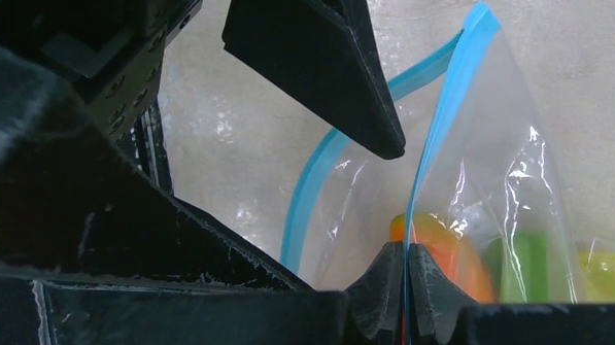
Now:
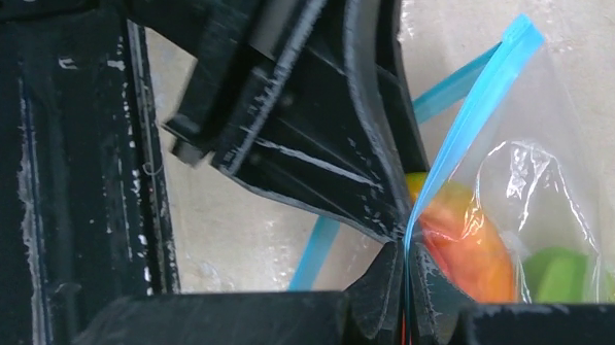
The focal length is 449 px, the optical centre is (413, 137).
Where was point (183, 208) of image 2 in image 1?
hidden
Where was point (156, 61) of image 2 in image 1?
[164, 79]
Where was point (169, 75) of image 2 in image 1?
[177, 95]
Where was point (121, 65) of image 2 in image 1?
hidden
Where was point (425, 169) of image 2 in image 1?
moved
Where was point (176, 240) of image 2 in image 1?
hidden
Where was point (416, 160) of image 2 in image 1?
moved
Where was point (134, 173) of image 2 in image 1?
hidden
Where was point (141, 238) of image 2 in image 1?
hidden
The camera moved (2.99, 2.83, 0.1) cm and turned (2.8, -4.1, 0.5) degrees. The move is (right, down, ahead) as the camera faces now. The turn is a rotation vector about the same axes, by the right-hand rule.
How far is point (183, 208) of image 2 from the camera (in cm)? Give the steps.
Same point in image 1: hidden, so can't triangulate
Estimated depth ≈ 27.1 cm
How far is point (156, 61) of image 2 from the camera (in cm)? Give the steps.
Same point in image 1: (164, 79)
Lens distortion: small
Without the rotation = (164, 79) rotated by (-2.8, 4.1, -0.5) degrees = (205, 105)
Disparity in x = 205 - 156 = 49 px
Pixels from centre = 205 - 413 = -208 px
Depth = (focal length × move right - pixels from centre × move ahead) / disparity = (449 × 2.99 - (-208) × 0.1) / 49 = (1342.51 - (-20.8)) / 49 = 1363.31 / 49 = 27.8 cm
